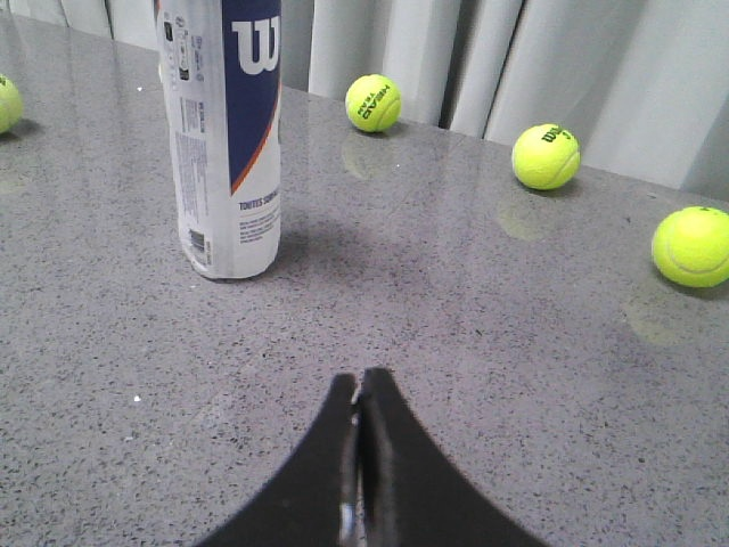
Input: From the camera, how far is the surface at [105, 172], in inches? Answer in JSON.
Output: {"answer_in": 20.9}
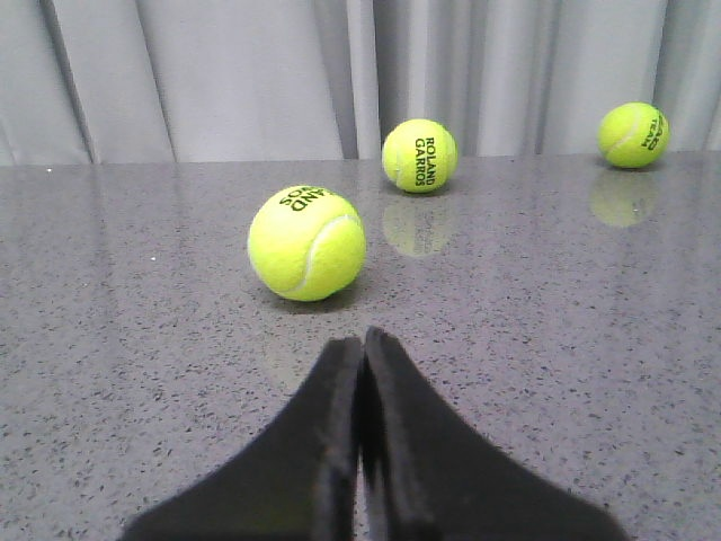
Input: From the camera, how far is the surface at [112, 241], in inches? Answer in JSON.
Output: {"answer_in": 17.3}
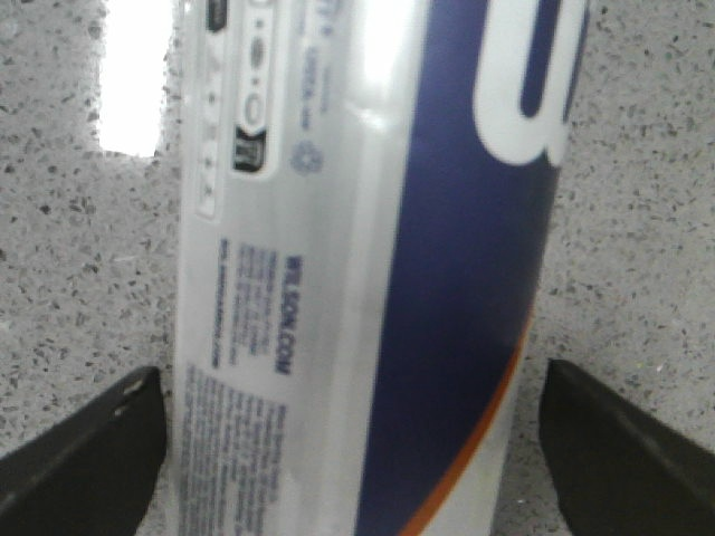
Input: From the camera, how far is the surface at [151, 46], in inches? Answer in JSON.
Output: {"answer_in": 5.3}
